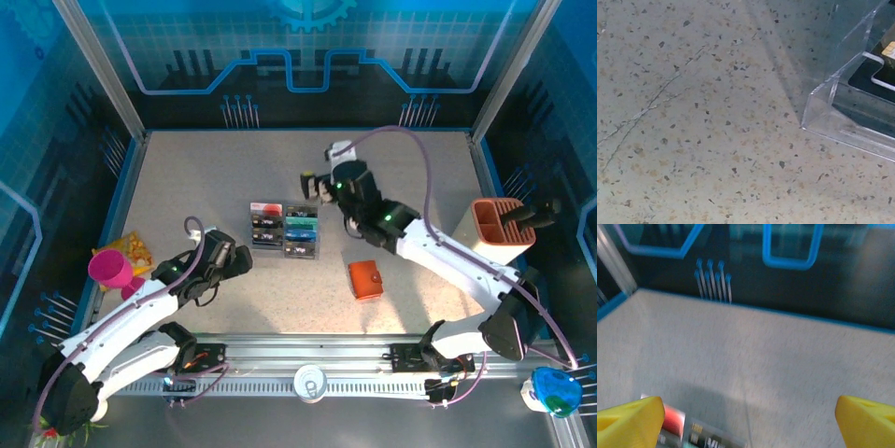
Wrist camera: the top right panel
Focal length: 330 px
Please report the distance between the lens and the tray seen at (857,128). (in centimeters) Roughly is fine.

20

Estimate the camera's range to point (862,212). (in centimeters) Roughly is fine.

20

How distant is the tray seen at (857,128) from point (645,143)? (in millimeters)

125

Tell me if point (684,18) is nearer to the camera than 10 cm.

no

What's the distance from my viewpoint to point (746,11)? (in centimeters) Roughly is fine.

20

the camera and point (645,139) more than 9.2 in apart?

no

